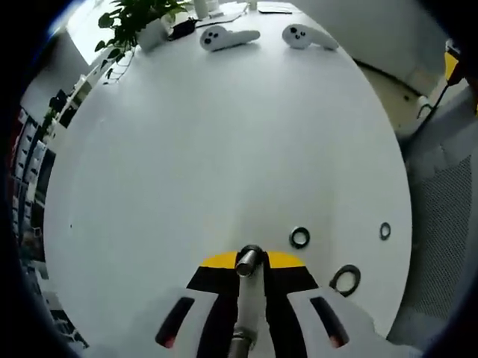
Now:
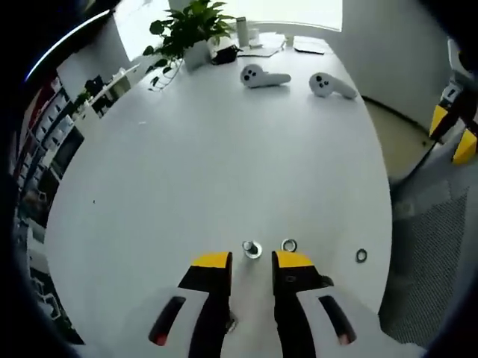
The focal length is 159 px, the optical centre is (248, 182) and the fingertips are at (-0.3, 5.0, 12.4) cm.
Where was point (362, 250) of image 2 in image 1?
[386, 224]
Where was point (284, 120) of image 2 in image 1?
[259, 77]
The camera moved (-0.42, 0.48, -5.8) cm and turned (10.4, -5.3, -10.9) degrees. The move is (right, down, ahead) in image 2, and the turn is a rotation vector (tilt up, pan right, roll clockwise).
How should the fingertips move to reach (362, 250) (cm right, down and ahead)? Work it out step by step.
Match in image 1: (386, 224)
Lens distortion: too large to triangulate
Depth by eye ~ 15.5 cm
Right of the camera ~ 15.1 cm
Down from the camera ~ 9.0 cm
Offset = (right, down, depth) - fingertips = (15.1, 9.0, 15.5) - (-0.3, 5.0, 12.4) = (15.4, 4.0, 3.1) cm
Would closing now pinch that exact spot? no
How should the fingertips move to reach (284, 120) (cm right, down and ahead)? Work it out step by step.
Match in image 1: (259, 77)
Lens distortion: too large to triangulate
Depth by eye ~ 28.6 cm
Right of the camera ~ 6.8 cm
Down from the camera ~ -12.0 cm
Offset = (right, down, depth) - fingertips = (6.8, -12.0, 28.6) - (-0.3, 5.0, 12.4) = (7.1, -17.0, 16.2) cm
Would closing now pinch that exact spot? no
